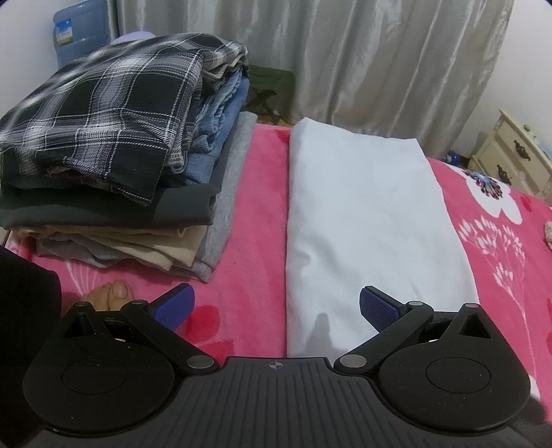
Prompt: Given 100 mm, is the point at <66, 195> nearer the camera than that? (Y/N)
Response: N

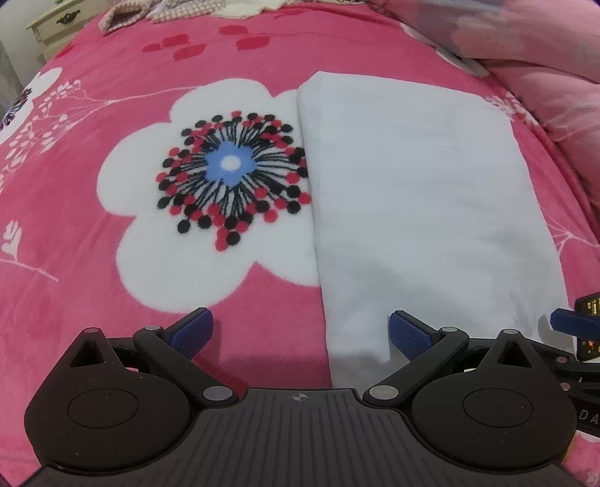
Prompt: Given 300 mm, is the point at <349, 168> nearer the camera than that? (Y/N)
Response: Y

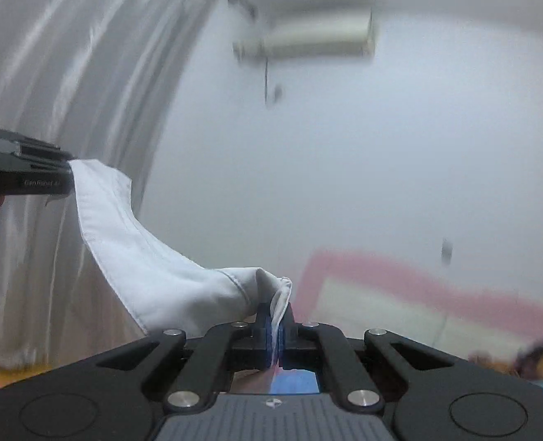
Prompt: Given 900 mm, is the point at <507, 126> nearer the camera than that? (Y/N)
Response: N

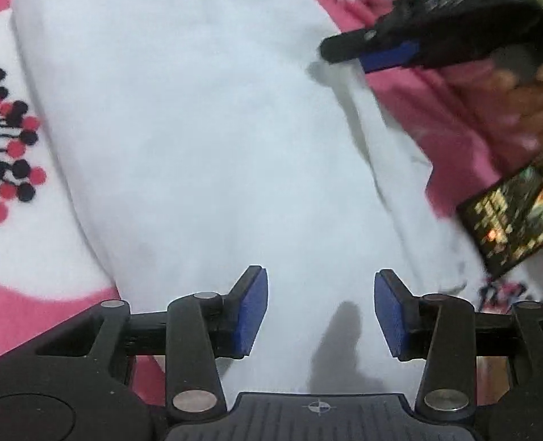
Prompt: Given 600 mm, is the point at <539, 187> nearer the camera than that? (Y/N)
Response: Y

